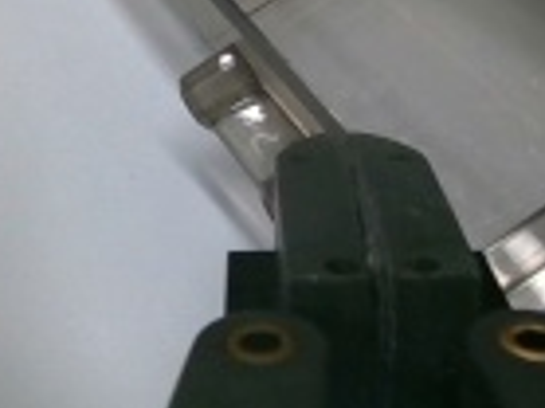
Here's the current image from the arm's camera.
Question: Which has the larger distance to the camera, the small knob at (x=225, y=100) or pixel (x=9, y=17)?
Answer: pixel (x=9, y=17)

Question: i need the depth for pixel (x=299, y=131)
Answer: around 0.112 m

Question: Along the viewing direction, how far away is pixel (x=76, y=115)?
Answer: around 0.157 m

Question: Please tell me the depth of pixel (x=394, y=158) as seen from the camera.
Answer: around 0.092 m

